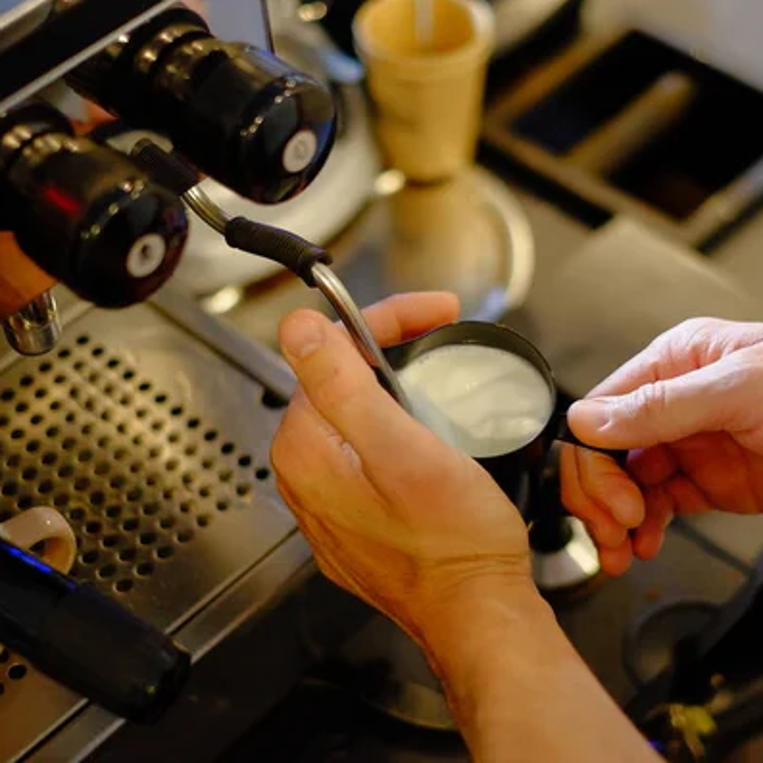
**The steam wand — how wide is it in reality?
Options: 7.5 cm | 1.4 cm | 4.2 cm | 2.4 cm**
1.4 cm

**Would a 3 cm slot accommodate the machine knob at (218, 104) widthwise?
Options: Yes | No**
No

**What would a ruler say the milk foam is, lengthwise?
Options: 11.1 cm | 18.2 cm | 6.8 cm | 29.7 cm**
6.8 cm

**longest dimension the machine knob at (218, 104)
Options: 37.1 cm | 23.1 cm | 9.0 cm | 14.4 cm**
9.0 cm

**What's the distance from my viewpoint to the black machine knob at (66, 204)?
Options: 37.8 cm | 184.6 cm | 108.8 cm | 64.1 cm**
64.1 cm

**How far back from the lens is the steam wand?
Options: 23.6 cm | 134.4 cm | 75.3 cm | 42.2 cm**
75.3 cm

